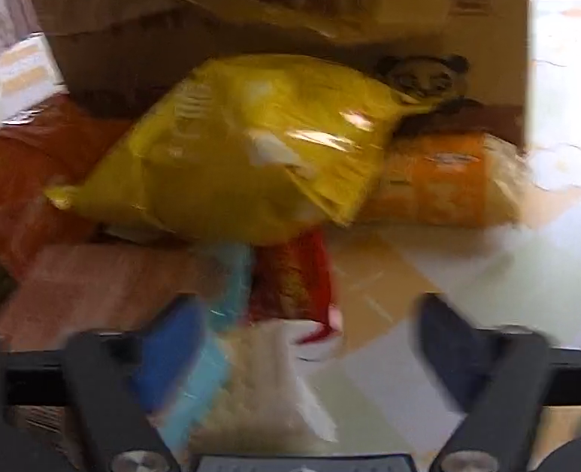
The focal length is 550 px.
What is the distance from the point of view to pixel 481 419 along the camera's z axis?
0.07 m

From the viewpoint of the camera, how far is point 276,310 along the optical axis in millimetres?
230

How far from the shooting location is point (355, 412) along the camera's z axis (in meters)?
0.20

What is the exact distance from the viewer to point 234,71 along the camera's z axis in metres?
0.21

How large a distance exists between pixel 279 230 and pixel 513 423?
0.13 m

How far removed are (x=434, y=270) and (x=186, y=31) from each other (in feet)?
0.58

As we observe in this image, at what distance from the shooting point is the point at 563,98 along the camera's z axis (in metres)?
0.32

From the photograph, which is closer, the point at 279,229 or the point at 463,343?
the point at 463,343

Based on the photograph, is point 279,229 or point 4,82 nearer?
point 279,229

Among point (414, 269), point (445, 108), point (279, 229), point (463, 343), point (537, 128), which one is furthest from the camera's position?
point (537, 128)

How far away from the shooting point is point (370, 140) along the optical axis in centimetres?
20.7

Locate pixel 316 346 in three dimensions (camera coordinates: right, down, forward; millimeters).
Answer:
(10, 46, 230)

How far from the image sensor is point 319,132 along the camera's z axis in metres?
0.19

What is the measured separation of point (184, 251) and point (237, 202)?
0.107 ft

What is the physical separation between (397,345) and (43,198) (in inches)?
6.92

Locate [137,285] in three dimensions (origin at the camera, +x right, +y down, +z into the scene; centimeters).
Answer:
(-5.4, 1.8, 19.4)

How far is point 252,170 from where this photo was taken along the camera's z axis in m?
0.18

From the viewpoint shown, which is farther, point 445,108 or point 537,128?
point 537,128

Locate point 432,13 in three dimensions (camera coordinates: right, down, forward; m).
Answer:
(0.054, -0.083, 0.194)

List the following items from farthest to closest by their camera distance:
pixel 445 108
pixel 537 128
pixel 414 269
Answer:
1. pixel 537 128
2. pixel 445 108
3. pixel 414 269

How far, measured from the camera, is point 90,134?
275 millimetres

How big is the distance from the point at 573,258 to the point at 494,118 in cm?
8.3

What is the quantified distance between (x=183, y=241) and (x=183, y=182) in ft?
0.08
